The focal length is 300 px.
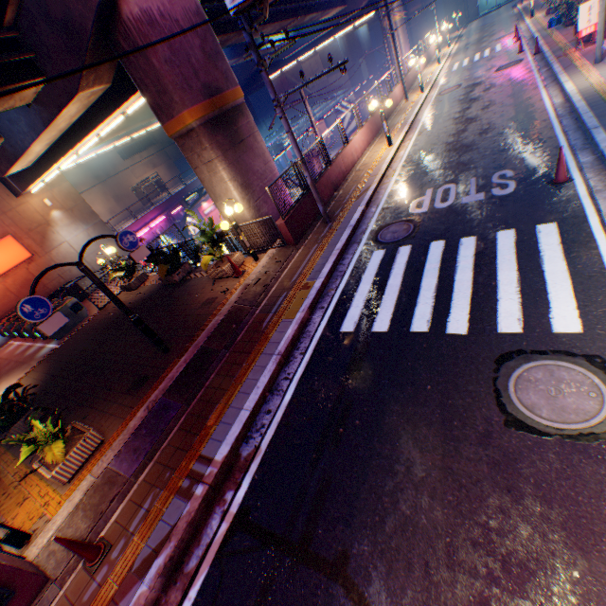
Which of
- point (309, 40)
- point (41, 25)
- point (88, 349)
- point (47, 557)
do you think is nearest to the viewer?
point (47, 557)

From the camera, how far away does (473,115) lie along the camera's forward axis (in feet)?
46.2

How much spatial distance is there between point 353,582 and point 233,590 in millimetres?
1643

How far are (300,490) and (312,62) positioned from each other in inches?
2086

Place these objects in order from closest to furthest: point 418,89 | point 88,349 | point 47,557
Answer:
point 47,557 → point 88,349 → point 418,89

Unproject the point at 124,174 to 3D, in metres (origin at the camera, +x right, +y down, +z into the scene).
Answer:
(-28.57, -20.54, 48.50)

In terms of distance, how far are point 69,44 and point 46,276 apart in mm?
16237

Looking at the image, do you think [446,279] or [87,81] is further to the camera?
[87,81]

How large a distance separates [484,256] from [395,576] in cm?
600

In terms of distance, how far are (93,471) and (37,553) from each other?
134cm

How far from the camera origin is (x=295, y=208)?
1092 centimetres

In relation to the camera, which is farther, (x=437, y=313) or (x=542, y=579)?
(x=437, y=313)

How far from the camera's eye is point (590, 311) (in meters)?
4.70

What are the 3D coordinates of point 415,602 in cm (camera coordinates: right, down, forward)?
(117, 313, 316)

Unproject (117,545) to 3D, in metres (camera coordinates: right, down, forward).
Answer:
(-3.01, 3.95, 4.92)

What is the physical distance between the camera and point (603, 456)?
3.38m

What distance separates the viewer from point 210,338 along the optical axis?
27.0ft

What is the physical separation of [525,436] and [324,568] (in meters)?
3.01

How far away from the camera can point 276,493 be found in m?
4.66

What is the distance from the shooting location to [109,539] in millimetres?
5086

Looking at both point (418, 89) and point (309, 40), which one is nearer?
point (418, 89)

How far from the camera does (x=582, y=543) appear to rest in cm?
297

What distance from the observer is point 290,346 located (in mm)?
7020
